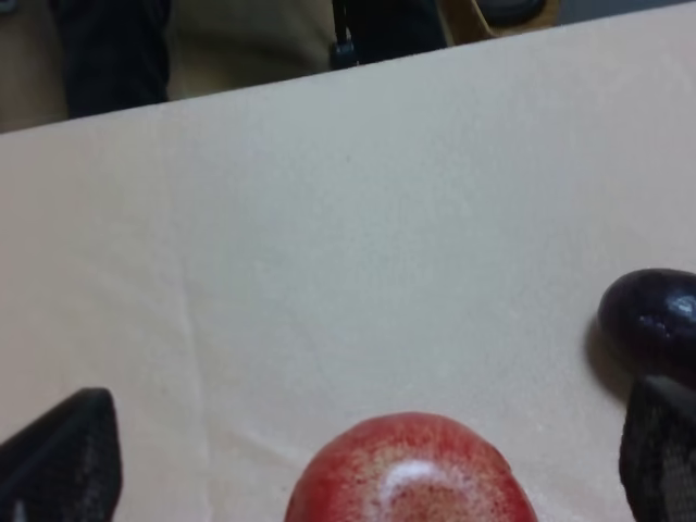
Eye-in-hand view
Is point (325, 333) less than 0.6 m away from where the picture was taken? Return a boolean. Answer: True
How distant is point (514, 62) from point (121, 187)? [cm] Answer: 20.3 cm.
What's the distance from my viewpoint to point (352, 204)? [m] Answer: 0.291 m.
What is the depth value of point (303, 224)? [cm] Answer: 28.5 cm.
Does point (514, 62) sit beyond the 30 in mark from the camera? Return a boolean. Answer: False
